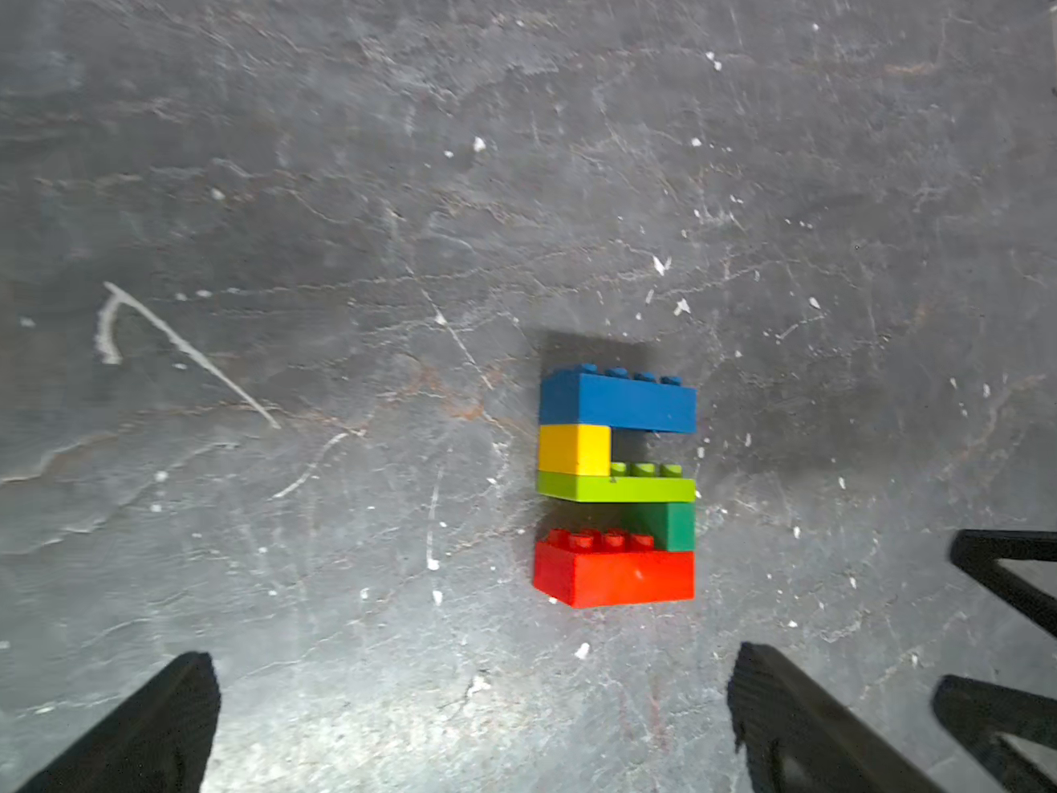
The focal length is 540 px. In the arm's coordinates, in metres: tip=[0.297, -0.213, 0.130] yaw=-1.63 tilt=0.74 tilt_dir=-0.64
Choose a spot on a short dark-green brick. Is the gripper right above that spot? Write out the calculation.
Short dark-green brick: at (670, 523)
Going straight down, the gripper lands at: (333, 570)
Error right in the image: about 0.134 m
Error up in the image: about 0.013 m
Image right, in the arm's axes = (cos(yaw), sin(yaw)) = (cos(-1.63), sin(-1.63)) = (-0.059, -0.998)
Image up, in the arm's axes = (-sin(yaw), cos(yaw)) = (0.998, -0.059)
Move = error right * image right + error up * image up = 0.134 * (-0.059, -0.998) + 0.013 * (0.998, -0.059) = (0.005, -0.134) m
Goal = tip + move = (0.297, -0.213) + (0.005, -0.134) = (0.302, -0.347) m
Length of the move = sqrt(0.005^2 + (-0.134)^2) = 0.134 m
Lined up (within 0.02 m)? 0.134 >= 0.02, so no
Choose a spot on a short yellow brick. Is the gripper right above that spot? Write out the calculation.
Short yellow brick: at (573, 448)
Going straight down, the gripper lands at: (333, 570)
Error right in the image: about 0.088 m
Error up in the image: about 0.042 m
Image right, in the arm's axes = (cos(yaw), sin(yaw)) = (cos(-1.63), sin(-1.63)) = (-0.059, -0.998)
Image up, in the arm's axes = (-sin(yaw), cos(yaw)) = (0.998, -0.059)
Move = error right * image right + error up * image up = 0.088 * (-0.059, -0.998) + 0.042 * (0.998, -0.059) = (0.037, -0.090) m
Goal = tip + move = (0.297, -0.213) + (0.037, -0.090) = (0.334, -0.303) m
Length of the move = sqrt(0.037^2 + (-0.090)^2) = 0.097 m
Lined up (within 0.02 m)? 0.097 >= 0.02, so no
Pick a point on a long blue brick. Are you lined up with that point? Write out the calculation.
Long blue brick: at (617, 404)
Going straight down, the gripper lands at: (333, 570)
Error right in the image: about 0.108 m
Error up in the image: about 0.059 m
Image right, in the arm's axes = (cos(yaw), sin(yaw)) = (cos(-1.63), sin(-1.63)) = (-0.059, -0.998)
Image up, in the arm's axes = (-sin(yaw), cos(yaw)) = (0.998, -0.059)
Move = error right * image right + error up * image up = 0.108 * (-0.059, -0.998) + 0.059 * (0.998, -0.059) = (0.053, -0.111) m
Goal = tip + move = (0.297, -0.213) + (0.053, -0.111) = (0.350, -0.324) m
Length of the move = sqrt(0.053^2 + (-0.111)^2) = 0.123 m
Lined up (within 0.02 m)? 0.123 >= 0.02, so no
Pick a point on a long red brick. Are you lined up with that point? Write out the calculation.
Long red brick: at (614, 577)
Going straight down, the gripper lands at: (333, 570)
Error right in the image: about 0.106 m
Error up in the image: about -0.006 m
Image right, in the arm's axes = (cos(yaw), sin(yaw)) = (cos(-1.63), sin(-1.63)) = (-0.059, -0.998)
Image up, in the arm's axes = (-sin(yaw), cos(yaw)) = (0.998, -0.059)
Move = error right * image right + error up * image up = 0.106 * (-0.059, -0.998) + (-0.006) * (0.998, -0.059) = (-0.012, -0.105) m
Goal = tip + move = (0.297, -0.213) + (-0.012, -0.105) = (0.285, -0.318) m
Length of the move = sqrt((-0.012)^2 + (-0.105)^2) = 0.106 m
Lined up (within 0.02 m)? 0.106 >= 0.02, so no
